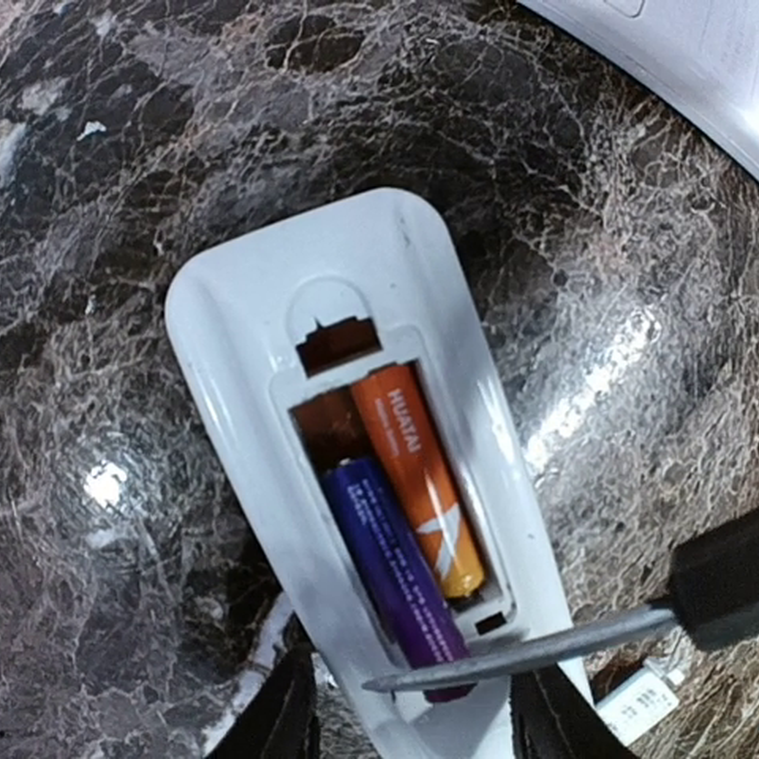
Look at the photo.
1. Suppose the image is a map with north at the top. Is the purple battery near <392, 568> north of the white remote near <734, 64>?
No
2. If a pan meant to centre the white remote went the wrong way, which edge of the view would the white remote drift toward, right or left?
Right
3. If the white remote were slid straight up to the top edge of the photo, would it still be in the right half?
Yes
